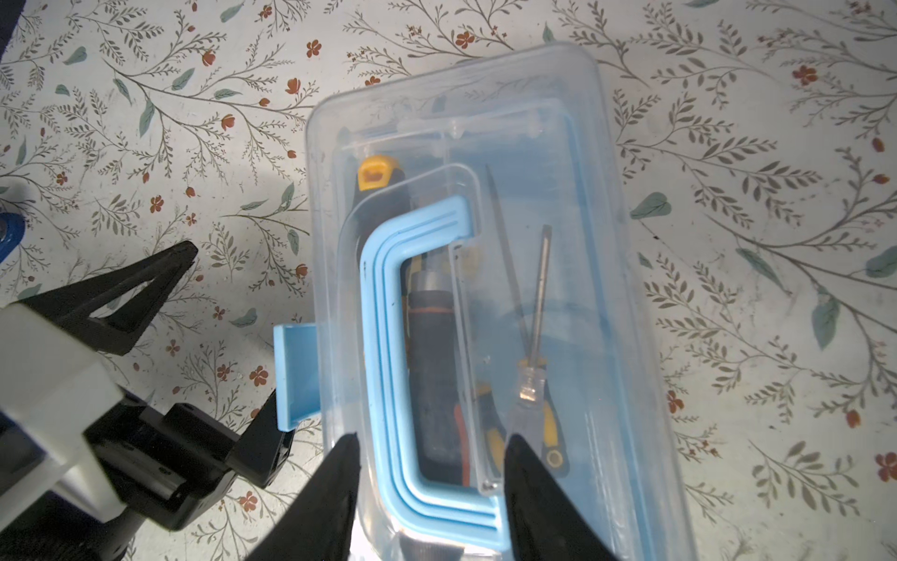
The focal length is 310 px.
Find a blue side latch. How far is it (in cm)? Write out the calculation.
Position in the image: (296, 369)
Endpoints: (294, 324), (299, 422)
Span in pixels = √((299 - 294)² + (422 - 324)²) = 98 px
Actual span ≈ 4.7 cm
Depth = focal length · actual span / span in pixels = 310 · 4.7 / 98 = 14.9 cm
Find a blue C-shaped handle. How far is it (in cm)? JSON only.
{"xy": [384, 316], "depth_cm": 13.8}
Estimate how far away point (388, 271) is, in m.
0.139
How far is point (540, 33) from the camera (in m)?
0.271
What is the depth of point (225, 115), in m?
0.313
